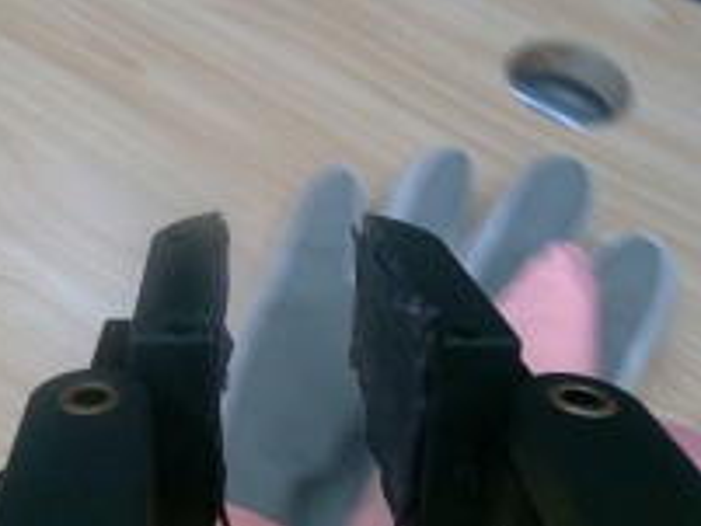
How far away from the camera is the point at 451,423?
0.080 metres

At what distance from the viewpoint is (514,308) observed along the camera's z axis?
199mm

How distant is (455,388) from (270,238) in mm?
188

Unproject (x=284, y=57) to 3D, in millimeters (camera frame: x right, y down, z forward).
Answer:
(-28, -85, 313)

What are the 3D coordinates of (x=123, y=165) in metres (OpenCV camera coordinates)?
(-0.083, -0.036, 0.270)

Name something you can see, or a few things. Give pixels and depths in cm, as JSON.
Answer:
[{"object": "glove", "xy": [284, 405], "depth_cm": 19.2}]

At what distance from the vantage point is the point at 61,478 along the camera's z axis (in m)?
0.058

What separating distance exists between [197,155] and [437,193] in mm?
90

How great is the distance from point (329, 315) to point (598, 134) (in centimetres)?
15.4

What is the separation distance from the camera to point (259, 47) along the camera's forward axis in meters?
0.315

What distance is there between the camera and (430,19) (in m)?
0.338

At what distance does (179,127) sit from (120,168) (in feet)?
0.097

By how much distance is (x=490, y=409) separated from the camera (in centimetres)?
8.0

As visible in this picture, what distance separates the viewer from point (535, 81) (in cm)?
32.5

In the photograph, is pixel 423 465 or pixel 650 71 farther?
pixel 650 71

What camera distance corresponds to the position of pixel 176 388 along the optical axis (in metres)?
0.074

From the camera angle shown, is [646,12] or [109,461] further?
[646,12]

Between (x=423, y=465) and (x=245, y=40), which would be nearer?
(x=423, y=465)
